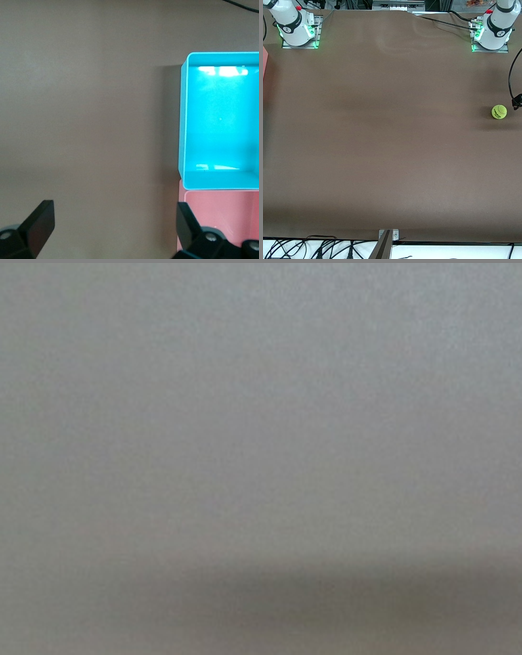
1. What's the distance between the surface at 293,265 and the surface at 440,463 (cm)? Use a full sentence.
The surface at 293,265 and the surface at 440,463 sit about 11.3 cm from each other.
2. i need the depth for the surface at 429,460
[cm] Use a full sentence.
Along the camera's viewing axis, the surface at 429,460 is 34.5 cm out.
3. the depth at the surface at 320,443 (cm)? Use a full sentence.
Looking through the camera, the surface at 320,443 is about 35.3 cm away.
4. Work out how far the surface at 287,467 is from the camera's viewpoint. [cm] Use a full sentence.
The camera's distance to the surface at 287,467 comes out to 35.6 cm.
5. Can you estimate how far the surface at 287,467 is from the surface at 150,642 (cm)? Use a full sentence.
The surface at 150,642 and the surface at 287,467 sit about 11.3 cm from each other.
6. Find the depth of the surface at 440,463. [cm] Use a full sentence.
In camera coordinates, the surface at 440,463 has a depth of 34.4 cm.
